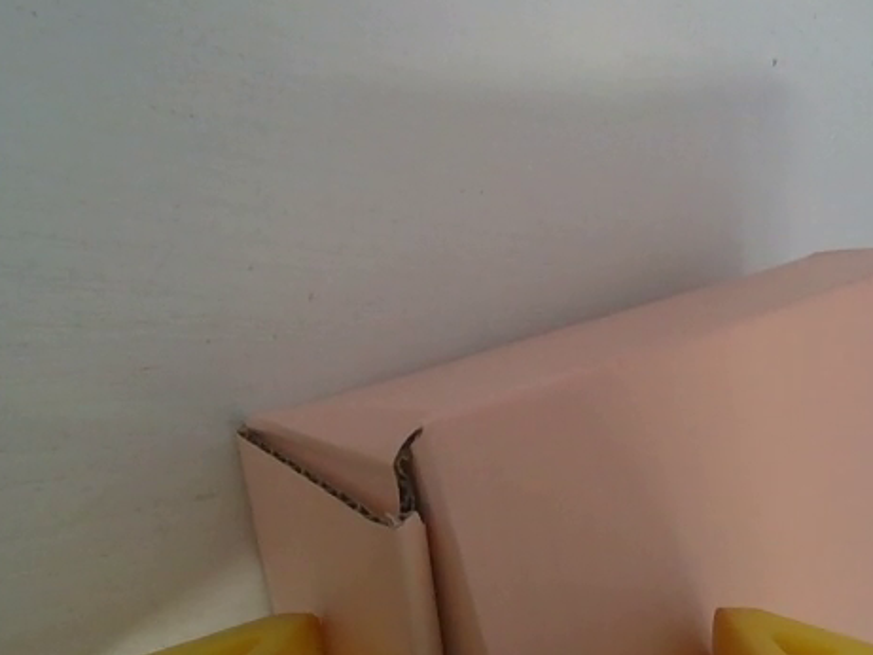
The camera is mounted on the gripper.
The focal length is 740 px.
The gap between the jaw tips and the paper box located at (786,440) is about 4.8 cm.
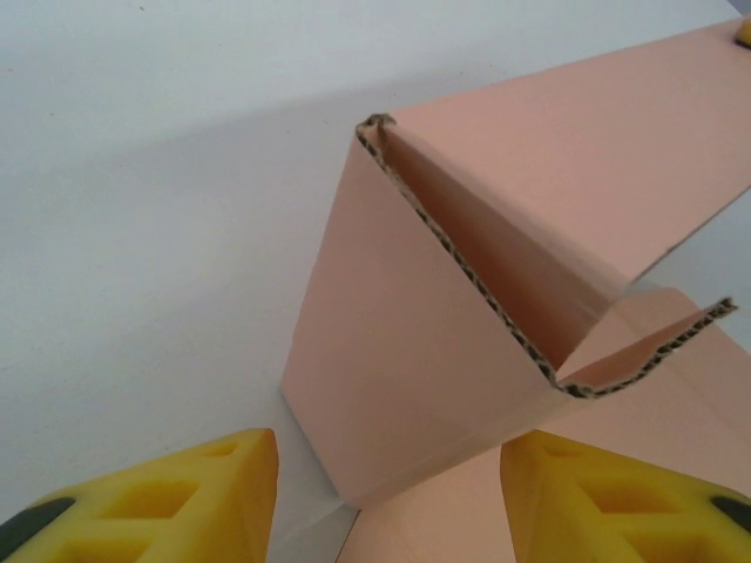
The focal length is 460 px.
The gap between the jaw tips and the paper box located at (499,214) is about 5.6 cm.
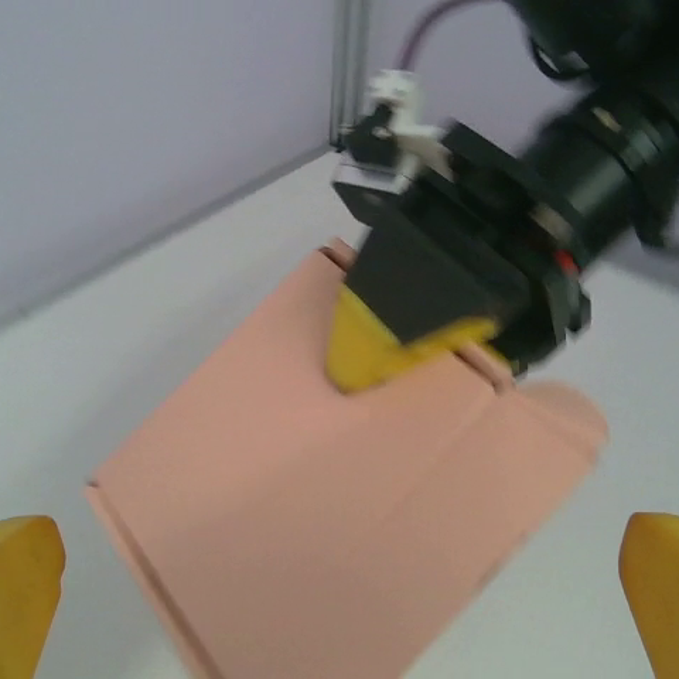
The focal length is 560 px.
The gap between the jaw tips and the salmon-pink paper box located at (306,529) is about 10.8 cm.
